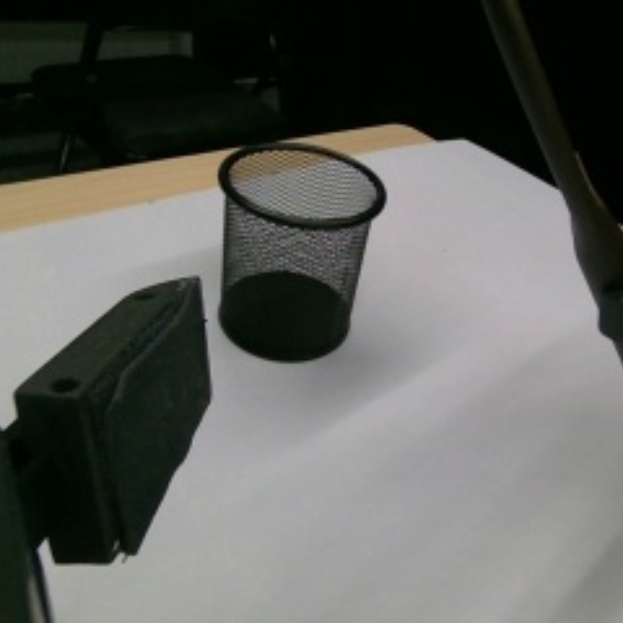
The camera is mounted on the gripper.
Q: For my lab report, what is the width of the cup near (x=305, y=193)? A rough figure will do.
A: That'd be about 8 centimetres.
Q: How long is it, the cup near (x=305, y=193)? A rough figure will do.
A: Best guess, 13 centimetres.
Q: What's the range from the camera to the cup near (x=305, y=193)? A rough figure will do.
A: 34 centimetres.
